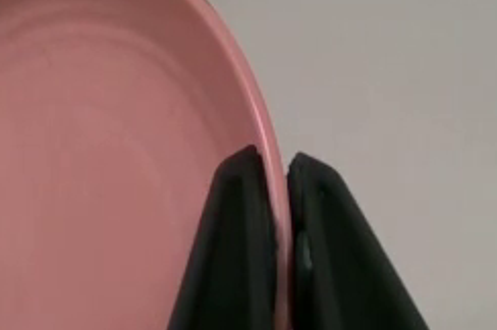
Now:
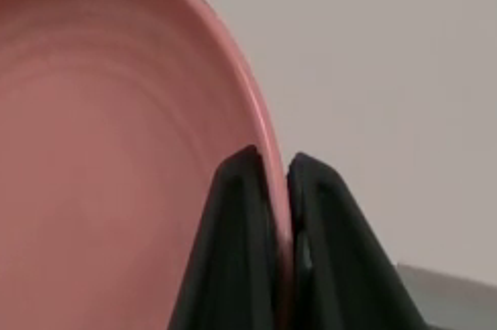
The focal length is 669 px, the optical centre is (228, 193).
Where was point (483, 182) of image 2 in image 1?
out of view
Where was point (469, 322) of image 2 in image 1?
out of view
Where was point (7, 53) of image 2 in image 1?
moved
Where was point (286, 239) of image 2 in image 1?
on the gripper
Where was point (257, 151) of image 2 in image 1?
on the gripper
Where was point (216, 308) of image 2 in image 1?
on the gripper
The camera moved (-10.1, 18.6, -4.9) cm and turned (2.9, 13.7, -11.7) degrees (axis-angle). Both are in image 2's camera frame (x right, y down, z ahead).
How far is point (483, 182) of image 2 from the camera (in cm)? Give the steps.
Same point in image 1: out of view, so can't triangulate
Estimated depth ≈ 32.3 cm
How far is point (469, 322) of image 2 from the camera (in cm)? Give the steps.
Same point in image 1: out of view, so can't triangulate
Estimated depth ≈ 28.3 cm
